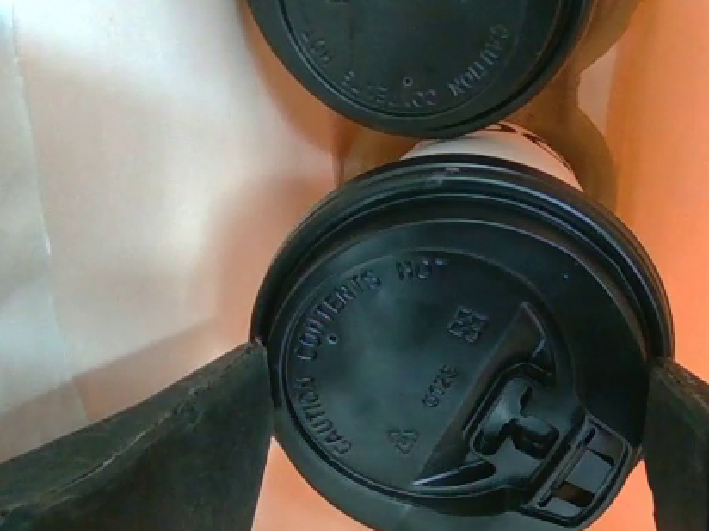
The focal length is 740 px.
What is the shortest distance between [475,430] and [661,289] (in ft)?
0.152

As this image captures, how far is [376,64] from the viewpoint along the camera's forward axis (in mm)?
172

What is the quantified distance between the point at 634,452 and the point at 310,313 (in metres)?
0.067

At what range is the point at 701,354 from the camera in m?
0.199

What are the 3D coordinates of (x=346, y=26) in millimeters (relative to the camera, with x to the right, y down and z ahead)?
(-1, -54, 171)

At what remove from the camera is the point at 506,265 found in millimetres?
132

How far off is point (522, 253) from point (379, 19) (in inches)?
2.72

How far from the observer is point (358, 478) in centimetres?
14.9

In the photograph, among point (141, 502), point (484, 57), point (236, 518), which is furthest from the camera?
point (484, 57)

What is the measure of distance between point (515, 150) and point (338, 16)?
50mm

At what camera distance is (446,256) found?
5.27 inches

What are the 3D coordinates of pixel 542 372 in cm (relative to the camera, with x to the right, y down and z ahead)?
(3.6, 2.0, 13.5)

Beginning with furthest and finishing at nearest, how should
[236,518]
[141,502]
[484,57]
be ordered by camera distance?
1. [484,57]
2. [236,518]
3. [141,502]

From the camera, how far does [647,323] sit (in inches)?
5.27

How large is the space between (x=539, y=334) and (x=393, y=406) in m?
0.032

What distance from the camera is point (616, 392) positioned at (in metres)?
0.132

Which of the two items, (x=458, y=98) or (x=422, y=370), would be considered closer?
(x=422, y=370)

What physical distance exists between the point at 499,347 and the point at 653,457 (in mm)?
34

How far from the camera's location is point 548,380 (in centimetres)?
13.6

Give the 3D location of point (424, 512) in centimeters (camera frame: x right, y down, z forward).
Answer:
(1.4, 5.0, 14.8)

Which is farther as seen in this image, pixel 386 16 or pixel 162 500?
pixel 386 16

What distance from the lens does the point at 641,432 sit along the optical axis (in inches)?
5.24
